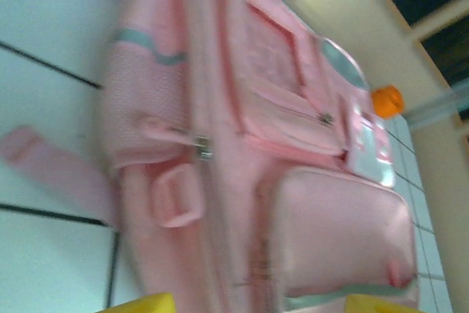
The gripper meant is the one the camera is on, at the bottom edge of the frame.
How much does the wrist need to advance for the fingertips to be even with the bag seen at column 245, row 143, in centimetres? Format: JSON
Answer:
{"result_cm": 13.9}
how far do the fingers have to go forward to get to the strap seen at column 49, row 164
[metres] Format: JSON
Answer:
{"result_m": 0.108}
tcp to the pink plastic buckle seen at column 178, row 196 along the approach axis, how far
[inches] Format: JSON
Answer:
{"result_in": 3.8}
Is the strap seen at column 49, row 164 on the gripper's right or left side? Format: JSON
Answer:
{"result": "left"}
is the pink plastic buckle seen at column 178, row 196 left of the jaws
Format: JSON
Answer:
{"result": true}
